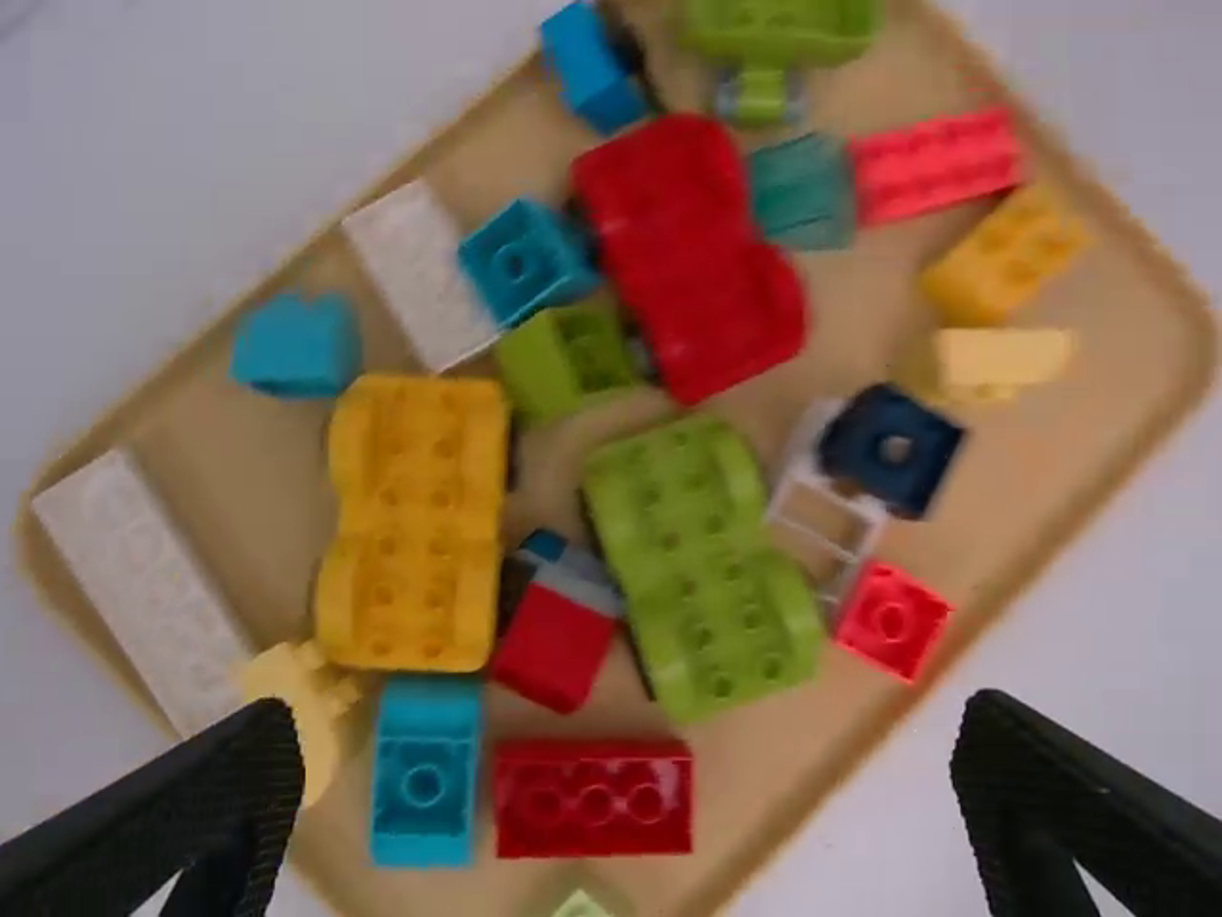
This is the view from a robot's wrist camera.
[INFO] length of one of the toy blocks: 2.6in
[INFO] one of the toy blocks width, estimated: 1.4in
